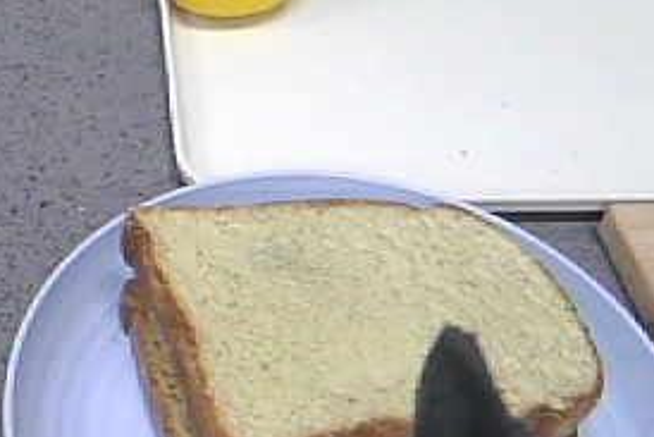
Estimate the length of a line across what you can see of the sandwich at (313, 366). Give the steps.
Real size: about 14.5 cm
Opposite edges: (148, 403), (575, 308)
Apparent size = sqrt((575 - 148)^2 + (403 - 308)^2) = 437 px
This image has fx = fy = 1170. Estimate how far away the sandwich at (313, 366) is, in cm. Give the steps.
Distance = focal length * real size / apparent size = 1170 * 14.5 / 437 = 38.8 cm
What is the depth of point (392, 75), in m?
0.569
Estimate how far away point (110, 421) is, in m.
0.401
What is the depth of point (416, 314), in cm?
37.6
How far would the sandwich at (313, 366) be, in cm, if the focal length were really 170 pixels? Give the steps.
Distance = focal length * real size / apparent size = 170 * 14.5 / 437 = 5.6 cm
